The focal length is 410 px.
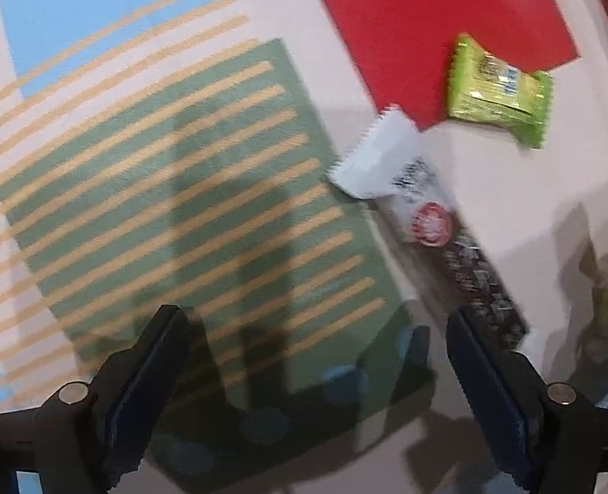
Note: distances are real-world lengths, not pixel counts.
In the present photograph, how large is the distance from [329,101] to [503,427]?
0.342 feet

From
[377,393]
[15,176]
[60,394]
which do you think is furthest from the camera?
[377,393]

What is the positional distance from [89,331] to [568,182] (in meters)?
0.19

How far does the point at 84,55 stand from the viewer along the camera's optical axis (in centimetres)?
10.7

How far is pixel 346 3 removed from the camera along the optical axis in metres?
0.12

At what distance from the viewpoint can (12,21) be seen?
0.322ft

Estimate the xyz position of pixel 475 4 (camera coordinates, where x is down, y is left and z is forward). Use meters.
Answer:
(-0.092, -0.066, 0.128)

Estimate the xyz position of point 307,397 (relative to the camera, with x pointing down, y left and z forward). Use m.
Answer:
(0.053, -0.001, 0.138)

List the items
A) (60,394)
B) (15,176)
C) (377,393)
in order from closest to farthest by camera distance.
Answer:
1. (60,394)
2. (15,176)
3. (377,393)

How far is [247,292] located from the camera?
0.422 feet

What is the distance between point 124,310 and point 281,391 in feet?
0.19

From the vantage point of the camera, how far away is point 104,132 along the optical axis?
4.42 inches

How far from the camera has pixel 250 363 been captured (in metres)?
0.13

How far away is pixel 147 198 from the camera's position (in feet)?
0.39

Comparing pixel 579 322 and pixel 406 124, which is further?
pixel 579 322

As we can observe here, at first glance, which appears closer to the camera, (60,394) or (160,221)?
(60,394)

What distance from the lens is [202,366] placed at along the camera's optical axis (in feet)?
0.42

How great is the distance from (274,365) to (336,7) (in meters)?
0.12

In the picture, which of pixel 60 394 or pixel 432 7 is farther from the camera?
pixel 432 7

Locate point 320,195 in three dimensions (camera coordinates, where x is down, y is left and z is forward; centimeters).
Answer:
(-1.6, -0.5, 12.8)

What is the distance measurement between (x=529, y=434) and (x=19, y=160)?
0.507ft

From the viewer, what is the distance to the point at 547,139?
14.2cm

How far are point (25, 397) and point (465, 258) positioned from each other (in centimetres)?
16.2
